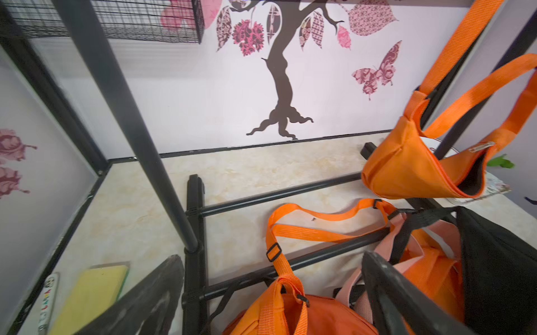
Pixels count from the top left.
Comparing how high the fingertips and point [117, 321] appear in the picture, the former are higher.
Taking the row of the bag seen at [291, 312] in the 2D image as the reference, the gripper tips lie above it.
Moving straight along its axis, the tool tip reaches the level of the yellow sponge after 12.6 cm.
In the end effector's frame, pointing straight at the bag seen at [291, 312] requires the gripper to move down.
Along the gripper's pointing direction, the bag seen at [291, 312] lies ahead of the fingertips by 7.6 cm.
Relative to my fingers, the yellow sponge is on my left.
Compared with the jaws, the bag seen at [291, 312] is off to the right.
